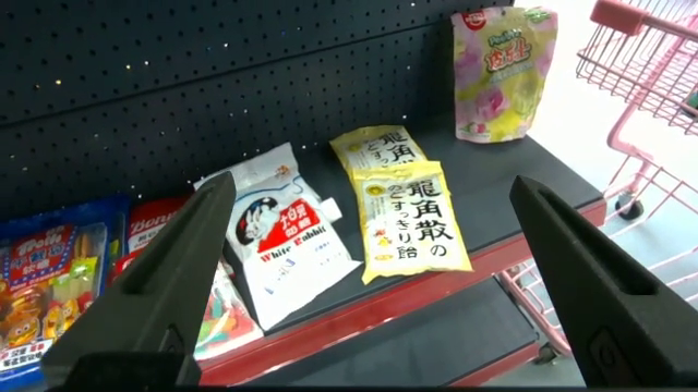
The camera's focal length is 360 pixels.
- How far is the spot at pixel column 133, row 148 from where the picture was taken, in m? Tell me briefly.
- Estimated at 0.495 m.
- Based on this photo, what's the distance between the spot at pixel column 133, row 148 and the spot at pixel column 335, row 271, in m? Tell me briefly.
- Straight line: 0.331 m.
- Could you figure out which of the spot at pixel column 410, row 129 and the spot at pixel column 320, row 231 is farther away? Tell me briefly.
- Farther: the spot at pixel column 410, row 129
